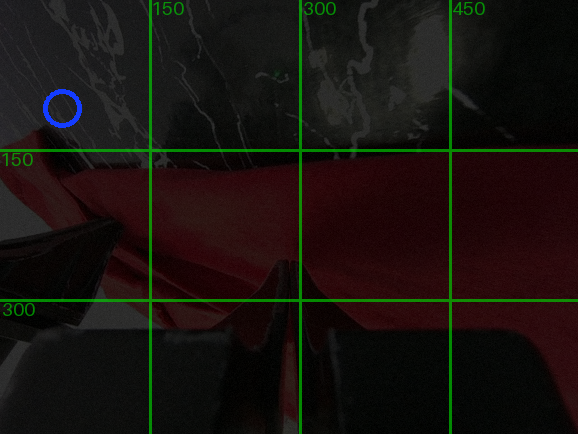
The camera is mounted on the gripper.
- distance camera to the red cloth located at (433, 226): 97 mm.
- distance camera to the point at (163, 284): 310 mm.
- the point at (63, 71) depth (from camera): 199 mm.
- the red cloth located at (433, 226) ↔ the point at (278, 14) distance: 71 mm.
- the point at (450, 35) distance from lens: 73 mm.
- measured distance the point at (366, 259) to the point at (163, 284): 237 mm.
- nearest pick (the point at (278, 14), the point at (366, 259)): The point at (278, 14).
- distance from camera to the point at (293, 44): 97 mm.
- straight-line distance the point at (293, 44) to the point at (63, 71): 170 mm.
